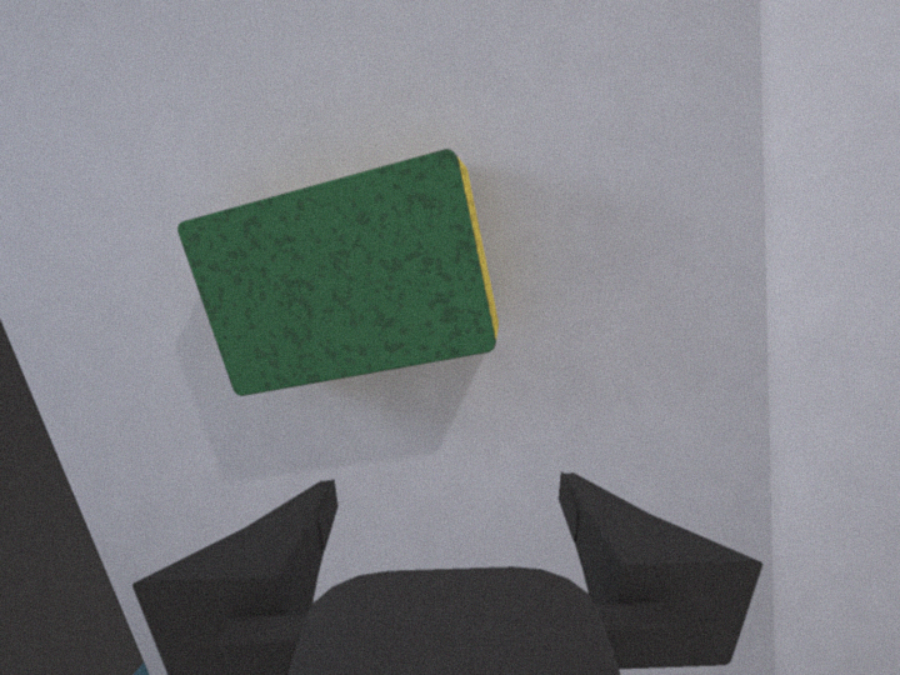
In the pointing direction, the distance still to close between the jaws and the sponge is 3.5cm.
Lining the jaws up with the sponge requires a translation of 3.4cm left and 6.2cm up.
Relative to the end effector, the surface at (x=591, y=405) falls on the right.
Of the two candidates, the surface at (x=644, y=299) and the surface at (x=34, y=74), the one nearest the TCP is the surface at (x=644, y=299).
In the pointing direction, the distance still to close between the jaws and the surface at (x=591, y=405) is 4.6cm.
